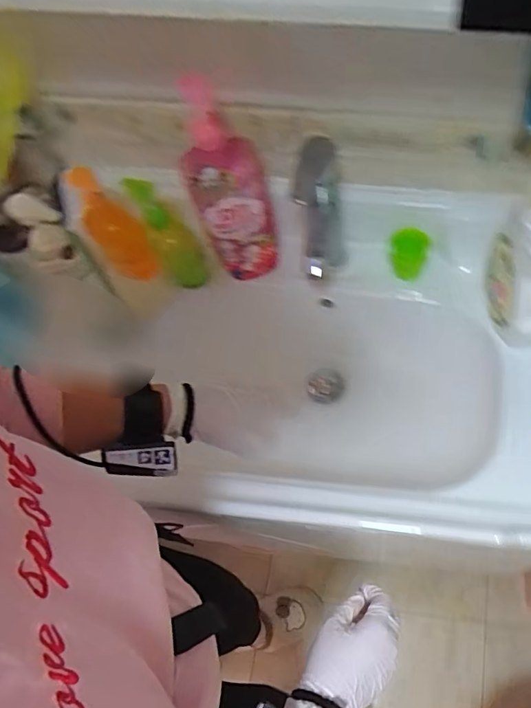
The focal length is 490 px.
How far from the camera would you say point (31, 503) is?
0.974ft

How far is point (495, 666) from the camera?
106.8 centimetres

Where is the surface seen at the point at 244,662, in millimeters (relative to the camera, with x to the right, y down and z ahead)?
(-59, 777, 1119)

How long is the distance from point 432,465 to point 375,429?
0.368 ft

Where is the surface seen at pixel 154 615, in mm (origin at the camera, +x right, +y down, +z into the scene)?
(-87, 207, 369)

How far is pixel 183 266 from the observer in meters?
0.786

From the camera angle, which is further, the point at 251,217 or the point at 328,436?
the point at 328,436

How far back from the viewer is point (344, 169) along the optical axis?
733 millimetres

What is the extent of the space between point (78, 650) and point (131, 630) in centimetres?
6.5

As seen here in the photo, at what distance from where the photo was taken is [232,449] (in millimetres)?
573

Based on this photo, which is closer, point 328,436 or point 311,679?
point 311,679

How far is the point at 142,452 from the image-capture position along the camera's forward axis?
509mm

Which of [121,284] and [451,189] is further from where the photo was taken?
[121,284]

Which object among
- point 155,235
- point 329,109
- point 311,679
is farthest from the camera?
point 155,235

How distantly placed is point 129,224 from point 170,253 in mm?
59

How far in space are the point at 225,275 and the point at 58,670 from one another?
626 mm

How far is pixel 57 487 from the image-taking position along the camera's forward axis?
32.9cm

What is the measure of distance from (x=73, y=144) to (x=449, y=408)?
2.161ft

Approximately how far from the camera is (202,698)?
39.0 cm

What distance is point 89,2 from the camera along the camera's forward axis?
1.693 ft

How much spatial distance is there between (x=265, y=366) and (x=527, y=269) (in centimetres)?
42.4

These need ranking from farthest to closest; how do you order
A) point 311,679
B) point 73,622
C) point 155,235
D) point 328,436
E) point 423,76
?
1. point 328,436
2. point 155,235
3. point 423,76
4. point 311,679
5. point 73,622

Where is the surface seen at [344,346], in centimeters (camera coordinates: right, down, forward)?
(13.2, -0.5, 80.1)
